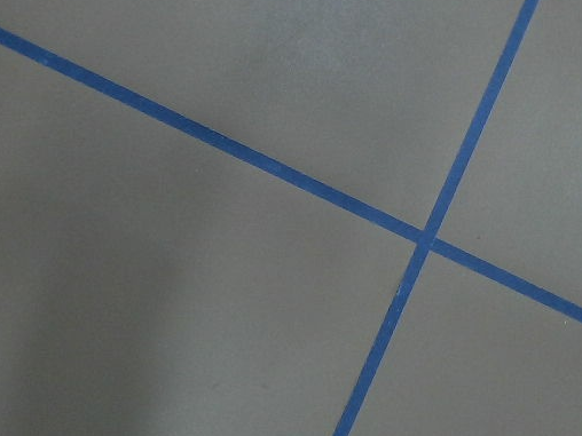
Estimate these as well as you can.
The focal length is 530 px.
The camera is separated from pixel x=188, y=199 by 35.9 centimetres.
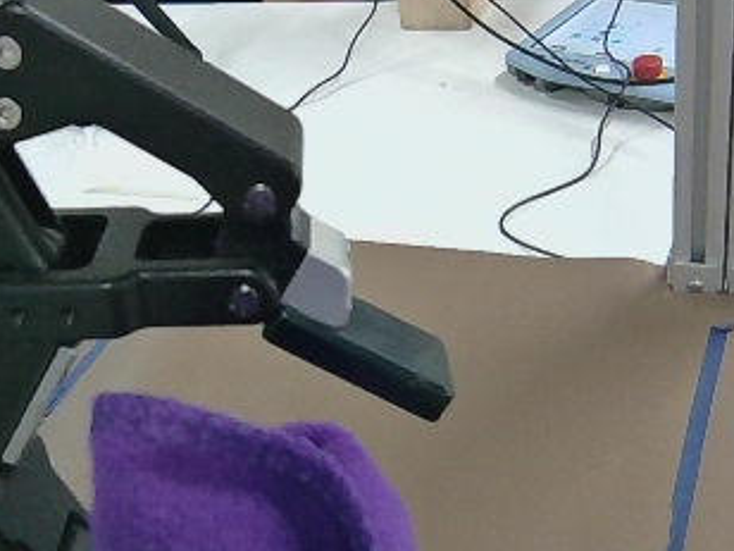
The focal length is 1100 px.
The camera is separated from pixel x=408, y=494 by 62.5 centimetres.
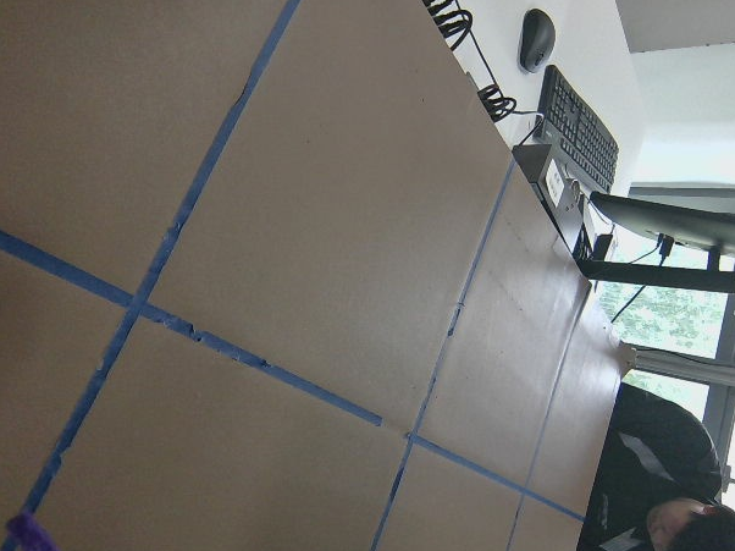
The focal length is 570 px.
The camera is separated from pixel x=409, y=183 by 60.3 centimetres.
